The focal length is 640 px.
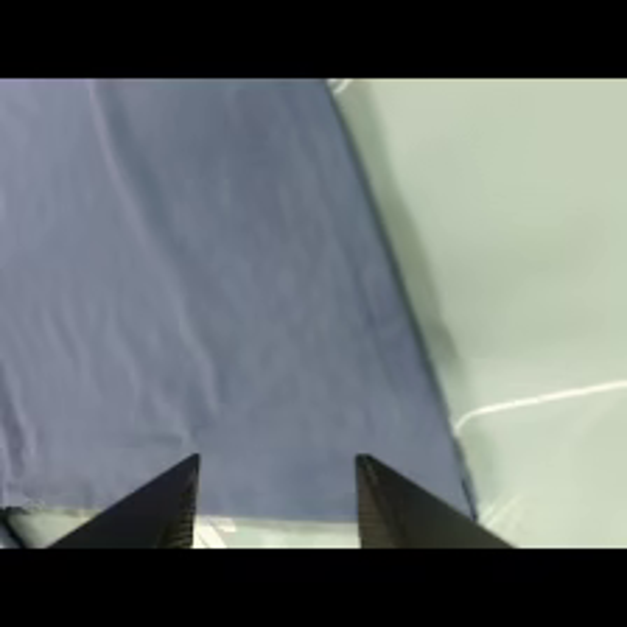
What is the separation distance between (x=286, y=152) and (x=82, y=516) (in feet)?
0.996

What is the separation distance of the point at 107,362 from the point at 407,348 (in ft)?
0.629

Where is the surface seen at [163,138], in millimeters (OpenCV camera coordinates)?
(-46, -90, 274)

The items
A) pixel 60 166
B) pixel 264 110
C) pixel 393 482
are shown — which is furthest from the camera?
pixel 60 166

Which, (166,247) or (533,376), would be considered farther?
(166,247)

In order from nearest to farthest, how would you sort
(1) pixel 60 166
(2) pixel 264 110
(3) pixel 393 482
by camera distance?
(3) pixel 393 482, (2) pixel 264 110, (1) pixel 60 166

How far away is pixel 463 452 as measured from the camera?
0.724ft

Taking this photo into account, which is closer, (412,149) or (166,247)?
(412,149)

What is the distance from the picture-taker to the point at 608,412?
0.604 ft

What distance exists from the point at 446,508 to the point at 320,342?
0.107m

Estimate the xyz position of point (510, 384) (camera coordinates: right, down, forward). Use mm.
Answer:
(75, 11, 202)

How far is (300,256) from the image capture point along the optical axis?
24.3cm

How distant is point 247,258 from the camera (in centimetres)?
26.2

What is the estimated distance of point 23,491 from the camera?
489mm

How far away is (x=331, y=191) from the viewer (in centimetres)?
22.5

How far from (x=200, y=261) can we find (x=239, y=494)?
114 millimetres

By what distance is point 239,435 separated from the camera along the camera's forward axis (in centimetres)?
29.8

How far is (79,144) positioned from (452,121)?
195 millimetres

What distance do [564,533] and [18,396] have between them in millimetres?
362

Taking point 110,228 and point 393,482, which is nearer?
point 393,482

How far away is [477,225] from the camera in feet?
0.637

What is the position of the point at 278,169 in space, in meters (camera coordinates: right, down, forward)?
(0.002, -0.067, 0.238)

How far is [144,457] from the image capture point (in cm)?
35.9
